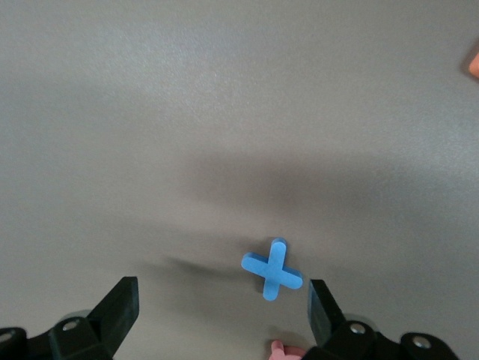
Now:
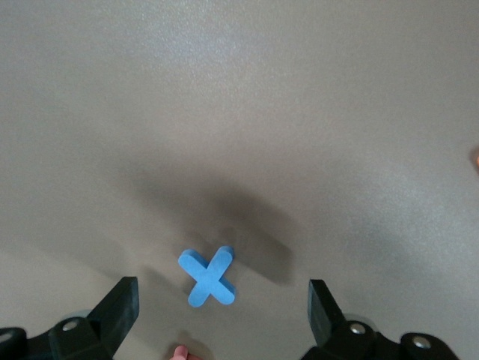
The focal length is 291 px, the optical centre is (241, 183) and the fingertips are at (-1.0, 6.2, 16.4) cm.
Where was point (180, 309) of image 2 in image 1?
[261, 307]
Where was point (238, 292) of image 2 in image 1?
[304, 274]
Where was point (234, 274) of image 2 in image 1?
[294, 260]
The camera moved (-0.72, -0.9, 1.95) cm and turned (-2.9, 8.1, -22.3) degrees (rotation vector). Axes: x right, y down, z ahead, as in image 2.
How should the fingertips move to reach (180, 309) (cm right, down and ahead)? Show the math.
In image 1: (261, 307)
Lens distortion: small
Without the rotation = (261, 307) rotated by (2.9, -8.1, 22.3) degrees = (175, 282)
Shift in y = 282 - 309 = -27 px
Pixels from centre = 282 - 183 = 99 px
Depth = (focal length · move down - pixels from centre · move ahead) / shift = (291 · (-0.9) - 99 · 1.95) / (-27) = (-261.9 - 193.05) / (-27) = -454.95 / (-27) = 16.8 cm
Right of the camera = (x - centre x) · depth / focal length = (180 - 241) · 16.8 / 291 = -3.5 cm
Down from the camera = (y - centre y) · depth / focal length = (309 - 183) · 16.8 / 291 = 7.3 cm
Offset = (right, down, depth) - fingertips = (-3.5, 7.3, 16.8) - (-1.0, 6.2, 16.4) = (-2.5, 1.1, 0.4) cm
Between the fingers? maybe
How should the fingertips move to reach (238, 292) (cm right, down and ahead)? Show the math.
In image 1: (304, 274)
Lens distortion: small
Without the rotation = (304, 274) rotated by (2.9, -8.1, 22.3) degrees = (227, 266)
Shift in y = 266 - 292 = -26 px
Pixels from centre = 266 - 183 = 83 px
Depth = (focal length · move down - pixels from centre · move ahead) / shift = (291 · (-0.9) - 83 · 1.95) / (-26) = (-261.9 - 161.85) / (-26) = -423.75 / (-26) = 16.3 cm
Right of the camera = (x - centre x) · depth / focal length = (238 - 241) · 16.3 / 291 = -0.2 cm
Down from the camera = (y - centre y) · depth / focal length = (292 - 183) · 16.3 / 291 = 6.1 cm
Offset = (right, down, depth) - fingertips = (-0.2, 6.1, 16.3) - (-1.0, 6.2, 16.4) = (0.8, -0.1, -0.1) cm
Between the fingers? yes
